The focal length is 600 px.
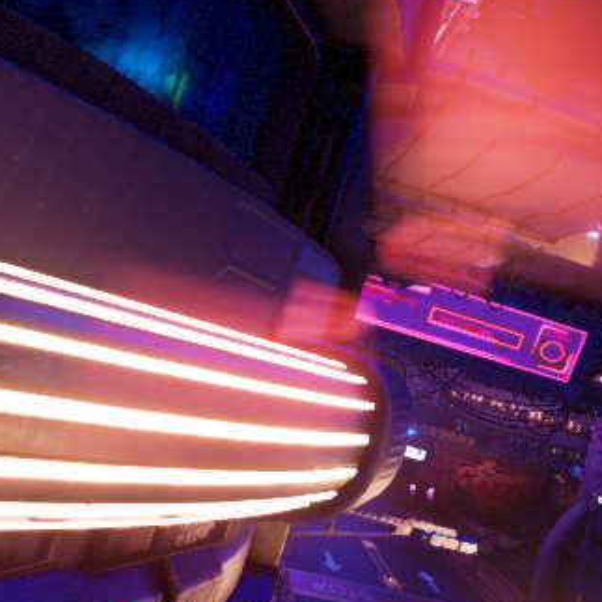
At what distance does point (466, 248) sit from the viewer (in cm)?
1288

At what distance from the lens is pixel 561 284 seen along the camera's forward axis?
83.6ft

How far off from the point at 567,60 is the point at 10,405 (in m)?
87.3

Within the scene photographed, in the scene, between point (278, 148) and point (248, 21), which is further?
point (278, 148)

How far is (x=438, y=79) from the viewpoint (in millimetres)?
6075

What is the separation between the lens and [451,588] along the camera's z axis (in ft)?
103

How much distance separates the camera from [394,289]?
26.0 meters

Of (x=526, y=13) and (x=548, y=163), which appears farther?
(x=526, y=13)

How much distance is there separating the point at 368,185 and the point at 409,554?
115 ft

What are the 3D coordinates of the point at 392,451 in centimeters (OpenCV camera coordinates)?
(48, 77, 302)

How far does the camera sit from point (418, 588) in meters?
30.0

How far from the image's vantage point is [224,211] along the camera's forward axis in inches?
109

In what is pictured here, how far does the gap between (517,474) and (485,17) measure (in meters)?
59.1

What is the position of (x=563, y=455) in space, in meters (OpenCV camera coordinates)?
(23.64, 13.84, 50.98)

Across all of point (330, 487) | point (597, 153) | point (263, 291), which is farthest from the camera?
point (597, 153)

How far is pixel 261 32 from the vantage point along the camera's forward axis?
3.81m

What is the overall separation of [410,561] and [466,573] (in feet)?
10.7

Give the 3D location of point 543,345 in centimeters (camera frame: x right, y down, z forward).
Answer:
(1135, 209, 2654)

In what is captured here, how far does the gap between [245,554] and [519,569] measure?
37.1 meters

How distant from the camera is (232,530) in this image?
8.46 feet

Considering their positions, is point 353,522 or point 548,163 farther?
point 353,522

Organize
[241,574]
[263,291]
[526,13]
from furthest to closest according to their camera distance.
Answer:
[526,13], [241,574], [263,291]

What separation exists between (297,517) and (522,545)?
133 ft
